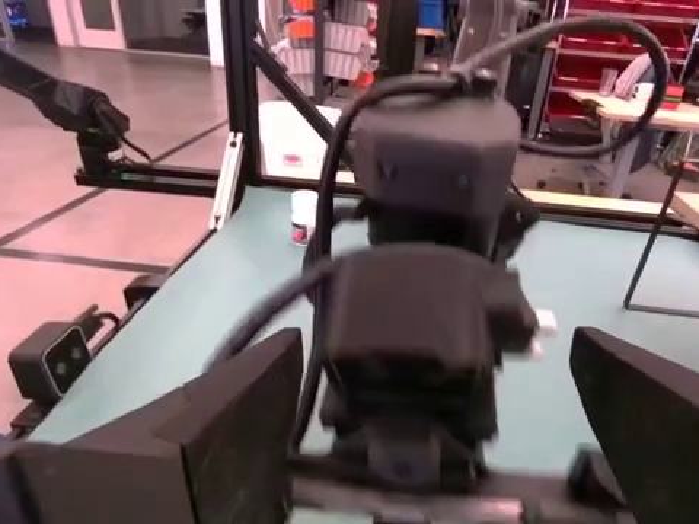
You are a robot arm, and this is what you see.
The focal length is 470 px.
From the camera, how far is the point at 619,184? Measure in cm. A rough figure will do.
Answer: 270 cm from the camera.
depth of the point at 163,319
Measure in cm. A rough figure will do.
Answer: Approximately 47 cm.
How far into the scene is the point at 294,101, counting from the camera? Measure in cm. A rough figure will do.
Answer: That's 68 cm.
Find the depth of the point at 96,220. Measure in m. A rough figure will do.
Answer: Estimated at 2.55 m.
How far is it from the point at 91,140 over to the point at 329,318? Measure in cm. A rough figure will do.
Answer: I get 76 cm.
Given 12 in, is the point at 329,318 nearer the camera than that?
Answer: Yep
